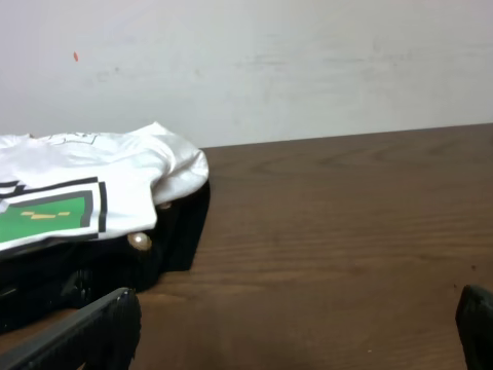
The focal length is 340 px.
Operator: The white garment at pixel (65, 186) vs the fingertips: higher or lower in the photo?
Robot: Higher
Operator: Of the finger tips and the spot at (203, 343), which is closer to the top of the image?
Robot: The finger tips
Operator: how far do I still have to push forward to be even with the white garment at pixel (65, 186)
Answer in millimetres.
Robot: 214 millimetres
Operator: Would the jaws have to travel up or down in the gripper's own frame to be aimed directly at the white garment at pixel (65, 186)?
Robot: Down
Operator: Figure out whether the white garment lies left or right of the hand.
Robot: Left
